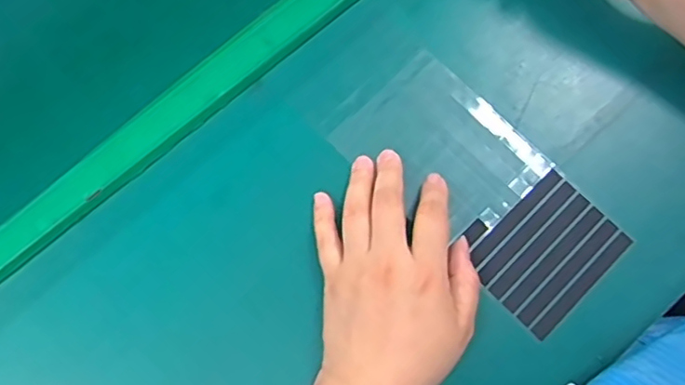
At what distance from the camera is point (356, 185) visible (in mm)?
385

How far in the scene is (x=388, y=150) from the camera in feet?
1.317

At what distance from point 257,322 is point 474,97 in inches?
8.36

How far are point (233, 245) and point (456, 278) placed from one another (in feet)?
0.488

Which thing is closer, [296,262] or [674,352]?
[674,352]

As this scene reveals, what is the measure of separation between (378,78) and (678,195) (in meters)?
0.216

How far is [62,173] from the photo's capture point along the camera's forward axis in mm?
393

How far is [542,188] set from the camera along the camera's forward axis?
401 mm

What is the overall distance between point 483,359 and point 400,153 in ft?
0.472

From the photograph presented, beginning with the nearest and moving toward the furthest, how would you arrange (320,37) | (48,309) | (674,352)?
(674,352) < (48,309) < (320,37)

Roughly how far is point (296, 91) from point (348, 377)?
7.65 inches

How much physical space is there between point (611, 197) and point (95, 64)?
0.361 meters

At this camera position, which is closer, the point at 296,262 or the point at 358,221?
the point at 358,221

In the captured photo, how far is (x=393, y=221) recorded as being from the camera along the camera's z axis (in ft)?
1.169

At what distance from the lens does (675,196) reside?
40.0 centimetres

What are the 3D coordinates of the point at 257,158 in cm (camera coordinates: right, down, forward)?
(-5.8, -2.3, 40.6)

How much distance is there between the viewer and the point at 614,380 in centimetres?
32.0

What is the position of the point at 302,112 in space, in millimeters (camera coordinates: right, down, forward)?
(-27, -55, 413)

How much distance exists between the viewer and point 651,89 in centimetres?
41.1

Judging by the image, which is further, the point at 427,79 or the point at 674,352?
the point at 427,79

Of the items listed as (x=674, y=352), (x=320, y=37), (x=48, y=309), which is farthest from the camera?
(x=320, y=37)

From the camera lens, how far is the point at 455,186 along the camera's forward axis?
0.403m

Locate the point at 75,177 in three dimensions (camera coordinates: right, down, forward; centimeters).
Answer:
(-17.0, -1.0, 38.2)
